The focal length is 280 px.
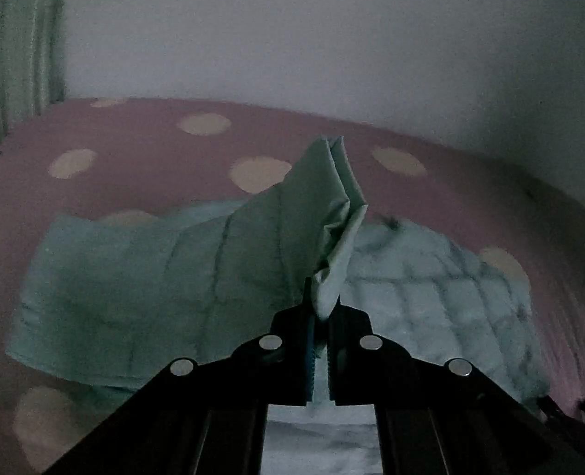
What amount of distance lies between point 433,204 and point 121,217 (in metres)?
0.453

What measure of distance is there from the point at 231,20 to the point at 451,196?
587 millimetres

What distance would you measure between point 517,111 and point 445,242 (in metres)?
0.512

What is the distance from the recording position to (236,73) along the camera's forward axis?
56.4 cm

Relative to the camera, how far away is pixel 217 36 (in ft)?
1.660

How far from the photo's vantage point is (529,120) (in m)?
0.486

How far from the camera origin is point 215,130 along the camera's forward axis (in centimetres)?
49.4

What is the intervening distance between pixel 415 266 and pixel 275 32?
54.3cm

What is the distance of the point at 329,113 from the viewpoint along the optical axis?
1.972 ft

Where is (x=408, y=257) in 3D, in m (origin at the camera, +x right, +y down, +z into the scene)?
(0.125, 0.023, 0.288)

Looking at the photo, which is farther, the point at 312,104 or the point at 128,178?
the point at 312,104

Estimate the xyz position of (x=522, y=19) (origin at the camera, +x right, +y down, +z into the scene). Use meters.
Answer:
(0.505, -0.491, 0.322)

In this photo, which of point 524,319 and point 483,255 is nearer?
point 524,319

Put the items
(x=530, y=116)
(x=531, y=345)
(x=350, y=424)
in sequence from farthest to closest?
(x=530, y=116), (x=531, y=345), (x=350, y=424)

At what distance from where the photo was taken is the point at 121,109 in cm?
55.5

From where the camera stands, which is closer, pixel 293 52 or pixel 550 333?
pixel 550 333

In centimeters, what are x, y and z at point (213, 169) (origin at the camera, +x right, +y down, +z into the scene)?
(-12.1, -10.0, 40.7)

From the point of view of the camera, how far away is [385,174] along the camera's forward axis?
450 mm

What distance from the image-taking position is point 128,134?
46.9 cm

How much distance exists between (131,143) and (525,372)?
66.7 cm

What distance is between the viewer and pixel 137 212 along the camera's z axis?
0.325m

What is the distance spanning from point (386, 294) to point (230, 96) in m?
0.576

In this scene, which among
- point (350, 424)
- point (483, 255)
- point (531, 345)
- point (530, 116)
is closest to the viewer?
point (350, 424)
